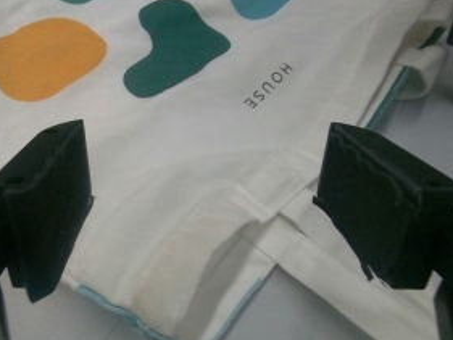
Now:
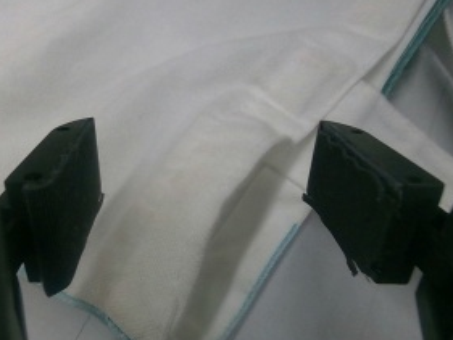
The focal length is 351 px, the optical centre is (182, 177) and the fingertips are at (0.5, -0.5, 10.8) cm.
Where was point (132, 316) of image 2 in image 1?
[153, 313]
